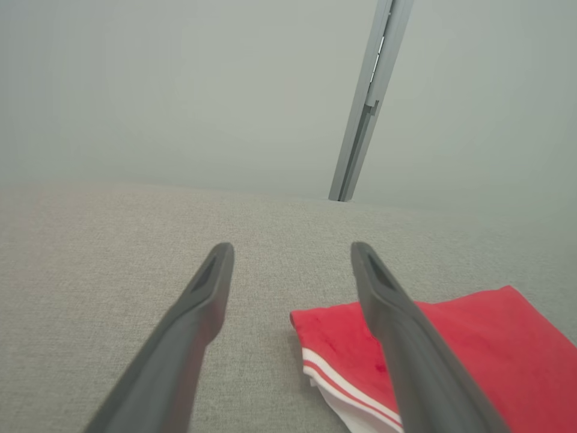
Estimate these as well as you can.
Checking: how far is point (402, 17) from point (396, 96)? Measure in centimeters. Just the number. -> 15.5
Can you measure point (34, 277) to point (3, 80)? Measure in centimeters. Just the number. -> 55.8
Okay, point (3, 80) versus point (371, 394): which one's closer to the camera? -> point (371, 394)
